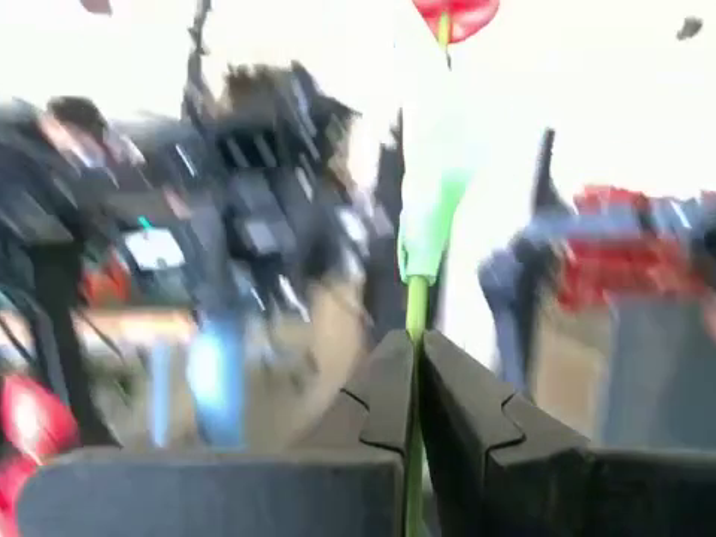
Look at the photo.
Query: Is the spot at <404, 437> nearer the camera than the spot at <381, 369>, or is it the reverse?
Result: spot at <404, 437>
Query: Give me the range from the camera to the spot at <431, 449>. [inches] A rough figure will do. Number only.
Result: 3
Query: What depth does the camera see the spot at <504, 491> at, in inches? A rough figure will do. Number only.
Result: 2
Query: How much distance separates the camera from the spot at <406, 406>, in inches? A rough figure will do. Number only.
Result: 3
Query: Give me the depth of the spot at <495, 504>. [inches] A rough figure will do. Number only.
Result: 2
